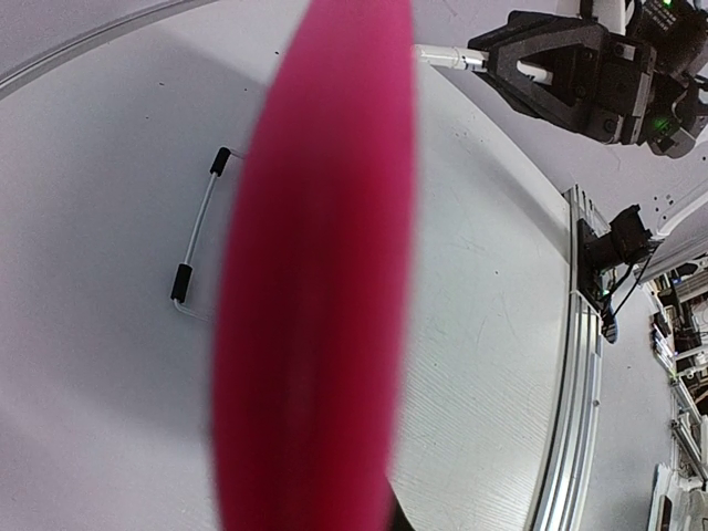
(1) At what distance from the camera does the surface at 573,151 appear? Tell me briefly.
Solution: Along the camera's viewing axis, the surface at 573,151 is 65.8 centimeters out.
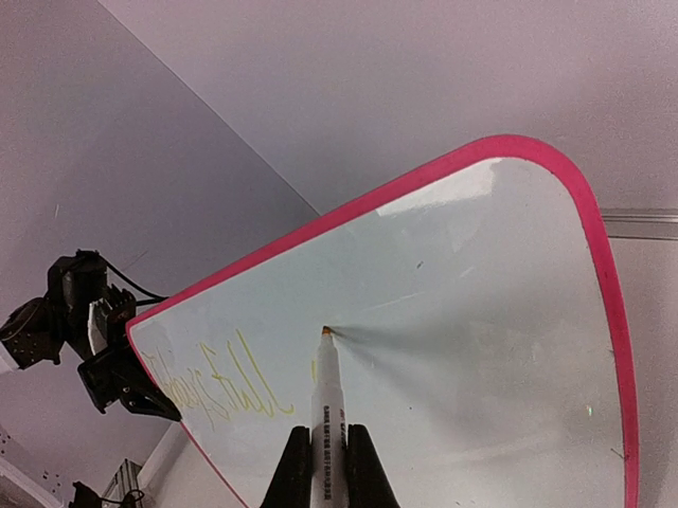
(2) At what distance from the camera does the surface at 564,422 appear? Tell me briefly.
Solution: Along the camera's viewing axis, the surface at 564,422 is 9.7 centimeters out.
